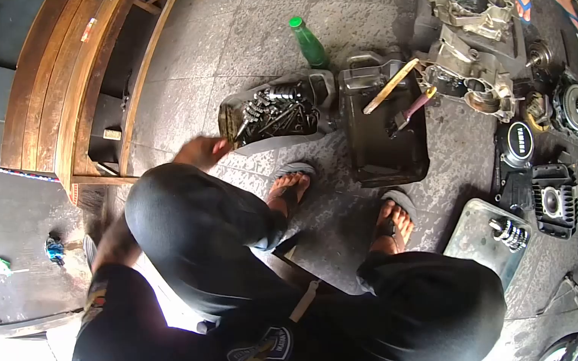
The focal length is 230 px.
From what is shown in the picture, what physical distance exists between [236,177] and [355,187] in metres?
0.349

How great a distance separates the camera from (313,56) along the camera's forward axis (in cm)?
50.9

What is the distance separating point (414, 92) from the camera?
503 millimetres

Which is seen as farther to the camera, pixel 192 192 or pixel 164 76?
pixel 164 76

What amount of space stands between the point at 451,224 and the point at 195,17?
122.0 cm

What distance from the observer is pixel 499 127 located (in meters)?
0.413

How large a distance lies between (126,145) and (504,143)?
3.868ft

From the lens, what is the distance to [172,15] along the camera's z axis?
2.766 feet

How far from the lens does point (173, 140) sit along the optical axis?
800mm

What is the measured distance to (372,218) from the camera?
56.4 centimetres

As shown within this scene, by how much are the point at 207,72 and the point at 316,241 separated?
2.222 ft

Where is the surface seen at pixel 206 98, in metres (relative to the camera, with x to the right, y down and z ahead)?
(-0.291, -0.284, 0.741)

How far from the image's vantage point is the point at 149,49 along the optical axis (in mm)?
664

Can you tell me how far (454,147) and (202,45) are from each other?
3.037ft

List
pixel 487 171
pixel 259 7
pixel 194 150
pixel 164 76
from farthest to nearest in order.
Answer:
pixel 164 76
pixel 259 7
pixel 487 171
pixel 194 150

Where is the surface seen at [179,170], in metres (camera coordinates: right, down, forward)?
(-0.118, -0.010, 0.234)

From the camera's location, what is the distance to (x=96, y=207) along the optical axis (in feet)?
3.095

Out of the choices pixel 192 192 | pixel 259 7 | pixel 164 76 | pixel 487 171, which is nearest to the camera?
pixel 192 192

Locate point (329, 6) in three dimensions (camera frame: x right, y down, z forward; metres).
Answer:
(0.128, -0.552, 0.584)

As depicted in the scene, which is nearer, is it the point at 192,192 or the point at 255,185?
the point at 192,192

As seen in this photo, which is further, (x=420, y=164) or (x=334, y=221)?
(x=334, y=221)

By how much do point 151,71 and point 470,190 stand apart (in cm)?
129.5

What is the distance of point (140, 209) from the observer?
0.625 feet
